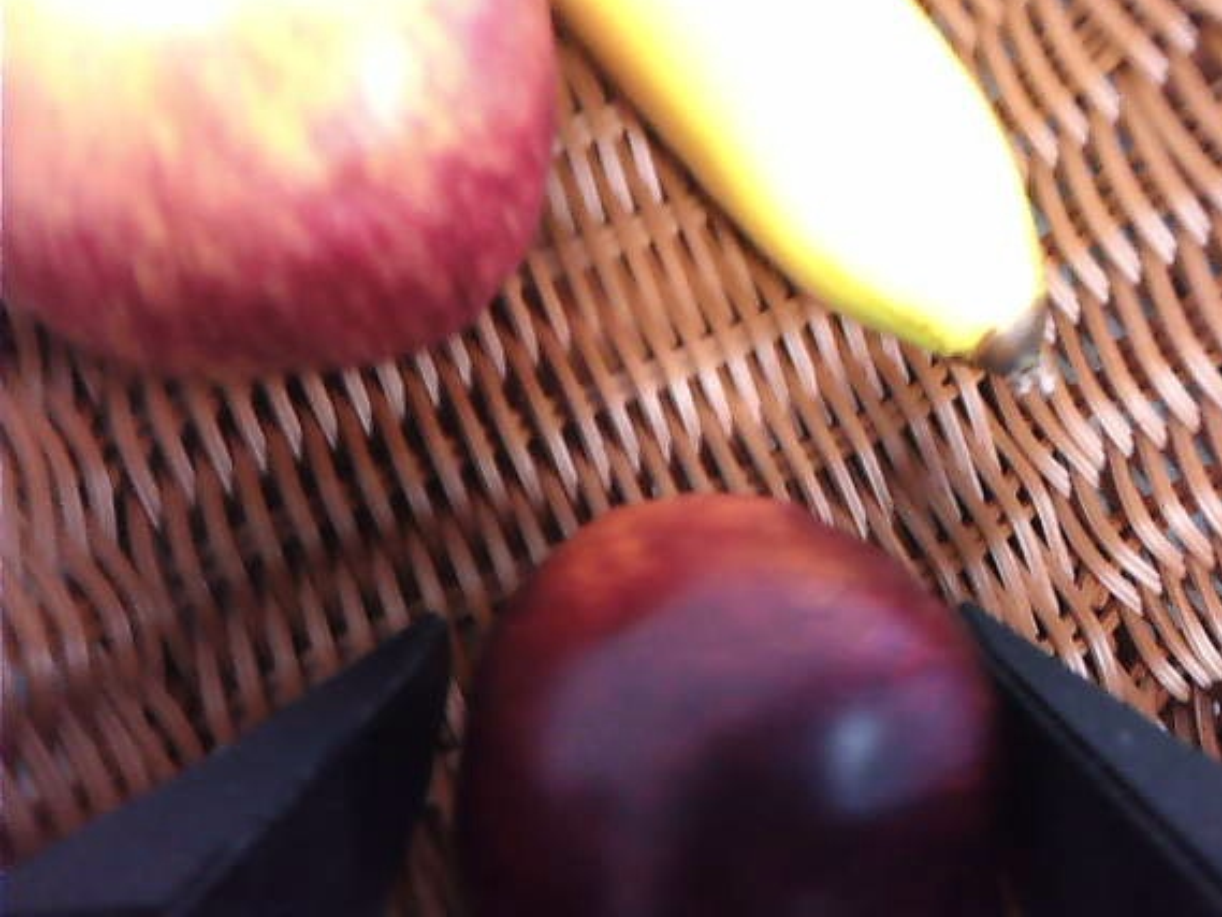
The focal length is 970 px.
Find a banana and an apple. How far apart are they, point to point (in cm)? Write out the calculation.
Banana: at (817, 99), depth ≈ 12.4 cm
Apple: at (258, 121), depth ≈ 8.9 cm
Offset in the image plane ≈ 5.6 cm
Depth offset = 12.4 − 8.9 = 3.5 cm
Distance = √(offset in the image plane² + depth offset²) = √(5.6² + 3.5²) = 6.6 cm
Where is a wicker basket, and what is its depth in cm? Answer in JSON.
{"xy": [1203, 316], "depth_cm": 13.1}
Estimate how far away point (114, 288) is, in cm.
9.4
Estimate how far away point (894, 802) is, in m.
0.085
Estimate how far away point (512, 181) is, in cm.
10.8
